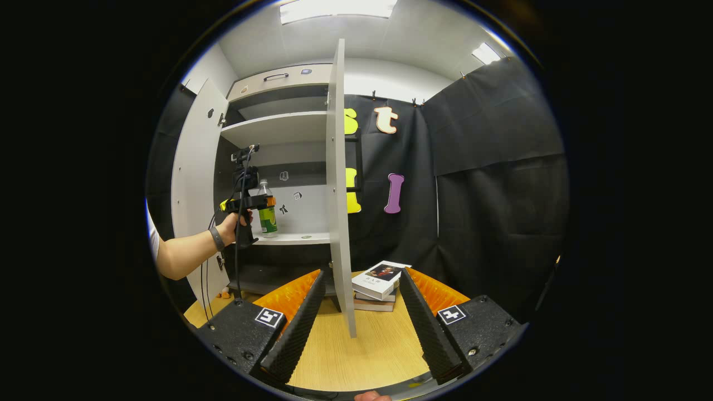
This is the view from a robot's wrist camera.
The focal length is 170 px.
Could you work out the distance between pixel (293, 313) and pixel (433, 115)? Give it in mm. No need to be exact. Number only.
1440

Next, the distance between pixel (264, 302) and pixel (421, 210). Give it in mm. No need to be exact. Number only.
1162

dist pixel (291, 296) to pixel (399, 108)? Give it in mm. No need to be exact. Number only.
1441

